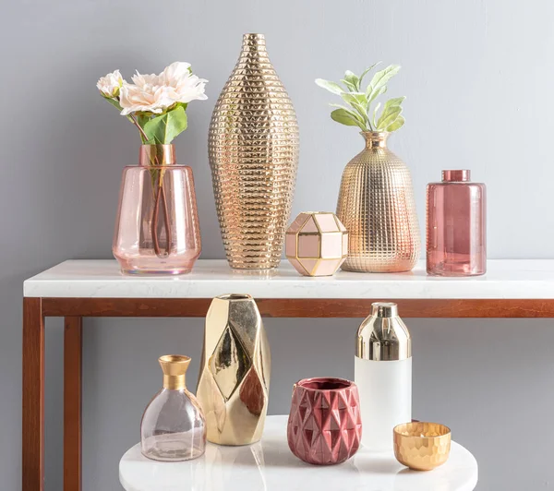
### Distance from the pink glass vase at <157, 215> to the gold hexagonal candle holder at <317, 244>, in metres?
Best guess: 0.286 metres.

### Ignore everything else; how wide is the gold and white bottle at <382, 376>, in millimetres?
82 millimetres

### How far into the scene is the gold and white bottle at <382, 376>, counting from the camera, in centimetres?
Maybe 171.1 centimetres.

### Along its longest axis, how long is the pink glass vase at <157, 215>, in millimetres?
226 millimetres, roughly.

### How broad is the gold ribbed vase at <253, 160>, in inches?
Probably around 6.1 inches.

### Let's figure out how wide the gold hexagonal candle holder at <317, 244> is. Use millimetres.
The gold hexagonal candle holder at <317, 244>: about 108 millimetres.

